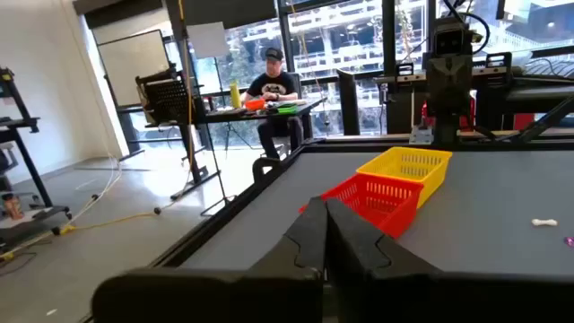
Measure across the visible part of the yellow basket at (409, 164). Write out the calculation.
Physical size ≈ 12.5 cm
Edges: (385, 151), (440, 184)
Size in pixels = sqrt((440 - 385)^2 + (184 - 151)^2) = 64 px
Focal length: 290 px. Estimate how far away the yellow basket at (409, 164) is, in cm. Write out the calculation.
Distance = focal length * physical size / size in pixels = 290 * 12.5 / 64 = 56.6 cm
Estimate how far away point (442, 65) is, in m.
0.49
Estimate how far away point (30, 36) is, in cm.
338.9
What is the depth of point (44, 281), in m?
1.86
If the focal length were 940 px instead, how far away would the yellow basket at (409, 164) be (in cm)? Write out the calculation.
Distance = focal length * physical size / size in pixels = 940 * 12.5 / 64 = 183.6 cm
